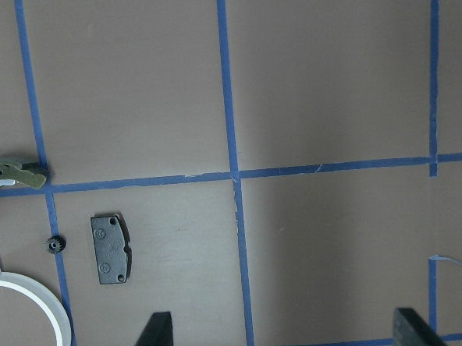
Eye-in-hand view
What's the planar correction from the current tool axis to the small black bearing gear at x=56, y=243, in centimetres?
26.2 cm to the left, 4.6 cm down
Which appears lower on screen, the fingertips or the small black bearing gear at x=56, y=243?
the fingertips
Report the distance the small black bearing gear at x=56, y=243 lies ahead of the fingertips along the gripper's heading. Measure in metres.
0.292 m
